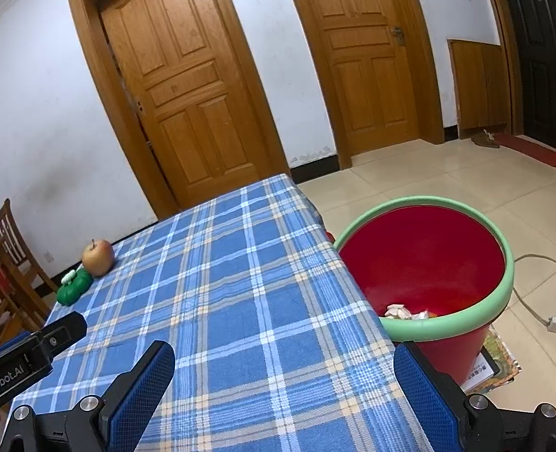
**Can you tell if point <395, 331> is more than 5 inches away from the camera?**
yes

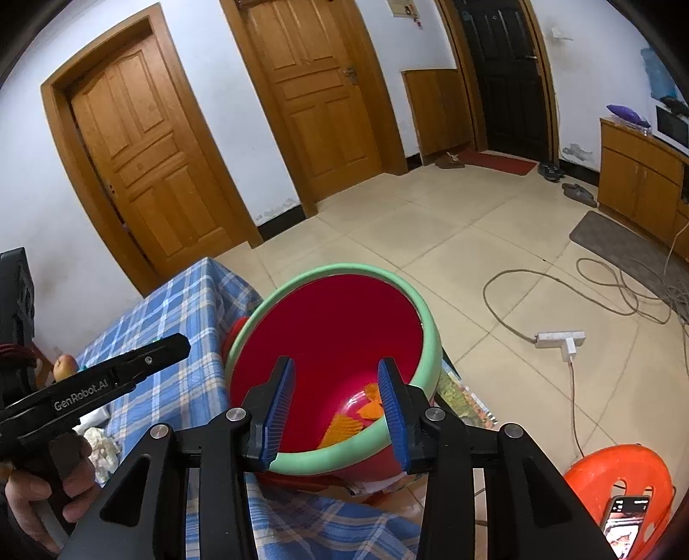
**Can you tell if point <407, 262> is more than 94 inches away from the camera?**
no

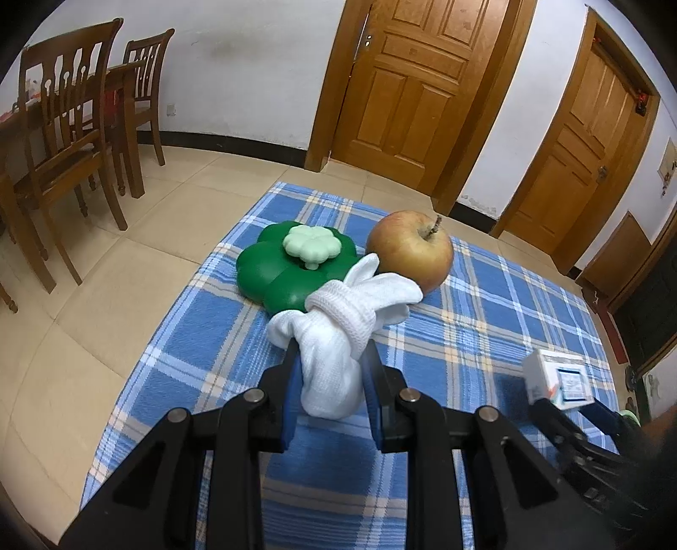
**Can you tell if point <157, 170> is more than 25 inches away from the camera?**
yes

